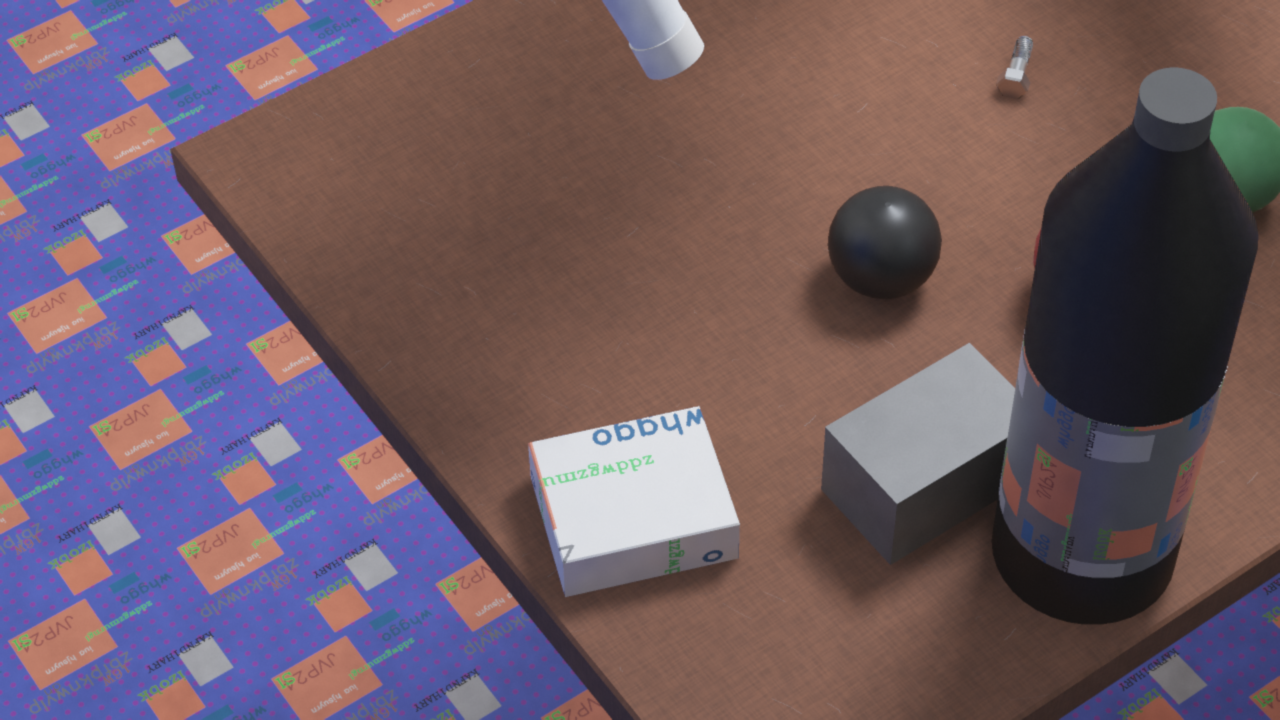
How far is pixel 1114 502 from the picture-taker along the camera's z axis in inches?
45.72

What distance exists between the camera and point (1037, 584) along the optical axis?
4.035 feet

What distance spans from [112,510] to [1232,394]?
1169 mm

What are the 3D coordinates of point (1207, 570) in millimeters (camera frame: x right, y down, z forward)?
(271, 100, 1257)

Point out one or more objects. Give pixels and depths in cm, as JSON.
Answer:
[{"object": "block", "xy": [921, 453], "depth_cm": 124.0}, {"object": "box", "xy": [633, 501], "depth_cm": 125.1}]

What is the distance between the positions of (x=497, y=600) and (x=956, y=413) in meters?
0.959

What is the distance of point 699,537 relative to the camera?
1.242 metres

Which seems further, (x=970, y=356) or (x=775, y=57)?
(x=775, y=57)

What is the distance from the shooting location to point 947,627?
124.0cm

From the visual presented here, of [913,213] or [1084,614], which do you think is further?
[913,213]

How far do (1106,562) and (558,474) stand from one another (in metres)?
0.261

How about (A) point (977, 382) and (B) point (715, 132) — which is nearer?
(A) point (977, 382)

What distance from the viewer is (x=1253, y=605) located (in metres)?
2.146

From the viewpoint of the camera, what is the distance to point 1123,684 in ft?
6.893

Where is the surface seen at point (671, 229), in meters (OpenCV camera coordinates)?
(0.017, -0.069, 1.396)

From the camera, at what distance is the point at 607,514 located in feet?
4.088

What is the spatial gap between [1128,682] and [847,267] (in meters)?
0.874

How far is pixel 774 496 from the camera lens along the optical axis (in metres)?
1.288
